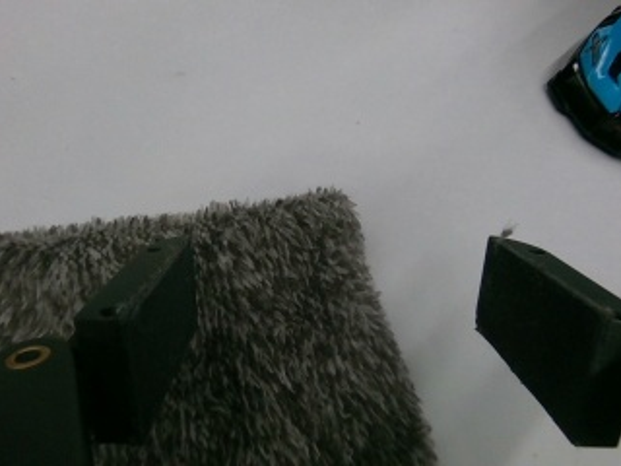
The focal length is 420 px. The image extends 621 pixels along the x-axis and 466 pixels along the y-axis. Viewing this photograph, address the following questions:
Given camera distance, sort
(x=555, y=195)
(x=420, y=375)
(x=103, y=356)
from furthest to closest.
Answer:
(x=555, y=195), (x=420, y=375), (x=103, y=356)

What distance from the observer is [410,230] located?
153mm

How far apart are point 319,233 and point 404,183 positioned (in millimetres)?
41

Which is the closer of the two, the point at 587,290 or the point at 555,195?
the point at 587,290

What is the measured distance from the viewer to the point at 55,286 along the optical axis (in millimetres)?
134

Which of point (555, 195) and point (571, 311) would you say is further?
point (555, 195)

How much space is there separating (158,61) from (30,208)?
0.085 meters

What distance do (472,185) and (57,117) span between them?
171mm

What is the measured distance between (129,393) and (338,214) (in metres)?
0.099

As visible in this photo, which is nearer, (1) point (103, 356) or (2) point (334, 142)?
(1) point (103, 356)

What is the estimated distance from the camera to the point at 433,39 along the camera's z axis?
200mm

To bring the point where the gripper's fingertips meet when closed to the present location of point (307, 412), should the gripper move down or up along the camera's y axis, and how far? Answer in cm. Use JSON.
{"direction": "down", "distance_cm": 4.5}

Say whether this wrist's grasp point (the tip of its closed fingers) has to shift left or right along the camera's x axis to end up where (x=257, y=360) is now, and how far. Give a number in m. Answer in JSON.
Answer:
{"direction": "left", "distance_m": 0.024}

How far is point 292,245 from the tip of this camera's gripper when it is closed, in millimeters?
35

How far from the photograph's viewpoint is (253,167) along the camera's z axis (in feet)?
0.536

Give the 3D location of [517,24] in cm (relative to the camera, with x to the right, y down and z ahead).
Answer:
(10.1, -10.2, 20.7)

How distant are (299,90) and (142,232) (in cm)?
8.9

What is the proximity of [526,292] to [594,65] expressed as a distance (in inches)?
5.55

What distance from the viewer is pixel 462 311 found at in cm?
13.9

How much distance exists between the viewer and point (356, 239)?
0.148m

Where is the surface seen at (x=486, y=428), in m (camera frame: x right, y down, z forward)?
(0.051, 0.057, 0.124)

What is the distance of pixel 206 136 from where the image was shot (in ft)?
0.557

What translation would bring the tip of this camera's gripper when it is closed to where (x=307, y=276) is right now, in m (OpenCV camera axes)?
(-0.008, 0.007, 0.028)

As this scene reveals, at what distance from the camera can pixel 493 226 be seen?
0.155 m

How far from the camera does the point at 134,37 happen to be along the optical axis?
0.195 metres

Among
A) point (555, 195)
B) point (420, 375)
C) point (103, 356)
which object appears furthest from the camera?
point (555, 195)

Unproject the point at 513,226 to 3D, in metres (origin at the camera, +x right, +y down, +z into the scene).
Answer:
(0.074, -0.002, 0.155)
